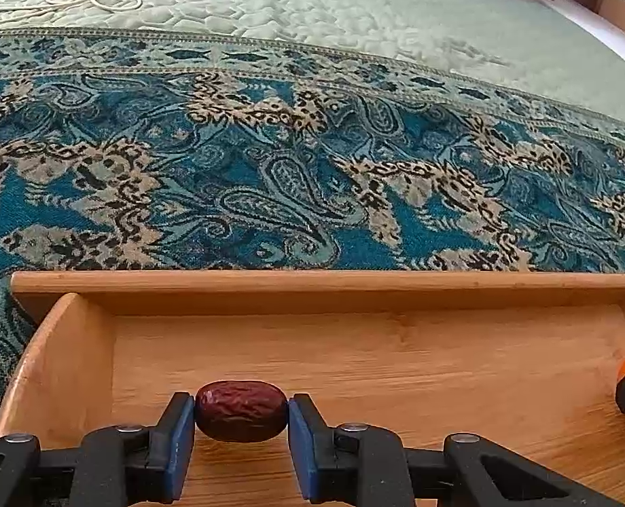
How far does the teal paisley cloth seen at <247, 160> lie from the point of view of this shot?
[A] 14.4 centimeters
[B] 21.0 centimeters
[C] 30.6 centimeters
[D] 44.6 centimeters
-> C
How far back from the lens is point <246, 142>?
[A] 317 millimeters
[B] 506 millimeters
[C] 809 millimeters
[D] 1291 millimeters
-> A
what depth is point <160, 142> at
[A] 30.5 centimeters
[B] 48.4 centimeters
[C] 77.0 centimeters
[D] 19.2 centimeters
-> A
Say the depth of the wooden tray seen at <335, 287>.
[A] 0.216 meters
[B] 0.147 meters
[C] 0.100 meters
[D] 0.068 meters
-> A
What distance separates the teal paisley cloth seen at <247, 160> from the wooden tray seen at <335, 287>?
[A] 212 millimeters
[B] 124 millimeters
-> B
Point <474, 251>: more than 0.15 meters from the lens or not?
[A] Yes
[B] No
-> A
